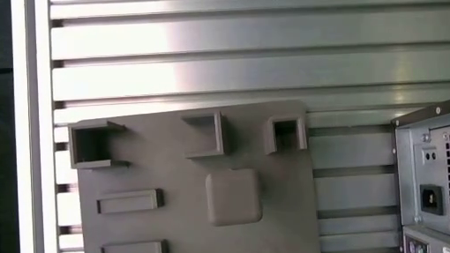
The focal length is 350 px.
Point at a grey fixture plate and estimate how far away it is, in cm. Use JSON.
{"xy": [170, 150], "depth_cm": 32.4}
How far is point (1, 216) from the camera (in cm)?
114.1
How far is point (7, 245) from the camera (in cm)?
113.9
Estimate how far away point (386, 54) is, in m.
0.339
